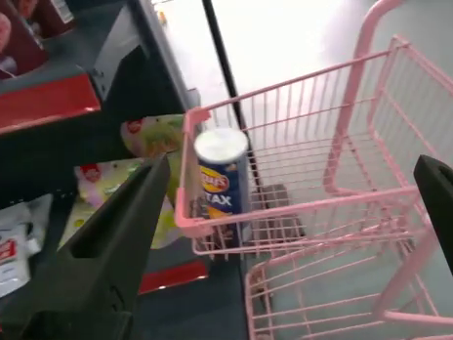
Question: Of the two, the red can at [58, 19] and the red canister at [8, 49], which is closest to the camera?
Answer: the red canister

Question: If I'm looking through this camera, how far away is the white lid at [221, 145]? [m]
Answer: roughly 0.411 metres

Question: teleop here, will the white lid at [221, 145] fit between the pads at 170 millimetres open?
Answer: yep

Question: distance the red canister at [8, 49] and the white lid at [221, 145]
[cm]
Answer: roughly 26.3 centimetres

